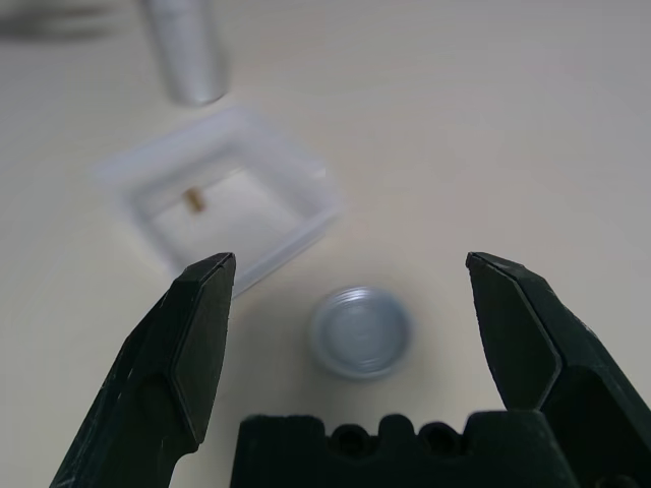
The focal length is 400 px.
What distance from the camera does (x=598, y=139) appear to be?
0.991 feet

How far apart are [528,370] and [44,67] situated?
1.761ft

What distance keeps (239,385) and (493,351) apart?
5.05 inches

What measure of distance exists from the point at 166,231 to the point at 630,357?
0.266 metres

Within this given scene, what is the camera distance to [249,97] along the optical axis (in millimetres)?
368

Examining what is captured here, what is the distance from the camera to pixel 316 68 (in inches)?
15.65

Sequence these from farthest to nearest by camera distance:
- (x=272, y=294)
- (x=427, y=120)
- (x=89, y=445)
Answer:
(x=427, y=120) > (x=272, y=294) > (x=89, y=445)

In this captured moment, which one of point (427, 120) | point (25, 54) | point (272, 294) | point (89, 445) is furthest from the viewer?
point (25, 54)

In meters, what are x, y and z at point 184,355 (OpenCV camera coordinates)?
(-0.026, 0.022, 0.079)

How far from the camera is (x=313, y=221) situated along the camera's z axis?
247 millimetres

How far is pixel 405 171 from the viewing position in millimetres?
289

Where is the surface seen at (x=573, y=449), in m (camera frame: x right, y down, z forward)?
(0.049, 0.040, 0.077)

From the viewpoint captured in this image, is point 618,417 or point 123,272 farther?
point 123,272

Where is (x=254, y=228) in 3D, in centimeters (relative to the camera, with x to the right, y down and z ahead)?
(-4.0, -0.9, 25.5)

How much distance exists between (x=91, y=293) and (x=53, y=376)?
0.050m

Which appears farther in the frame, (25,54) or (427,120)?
(25,54)

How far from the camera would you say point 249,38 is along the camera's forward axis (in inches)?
17.92

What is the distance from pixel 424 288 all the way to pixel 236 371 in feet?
0.359

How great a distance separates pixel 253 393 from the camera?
190mm

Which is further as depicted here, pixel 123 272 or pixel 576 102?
pixel 576 102

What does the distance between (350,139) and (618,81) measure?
0.254 meters

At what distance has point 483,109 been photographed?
337 mm

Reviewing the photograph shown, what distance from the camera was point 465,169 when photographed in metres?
0.287
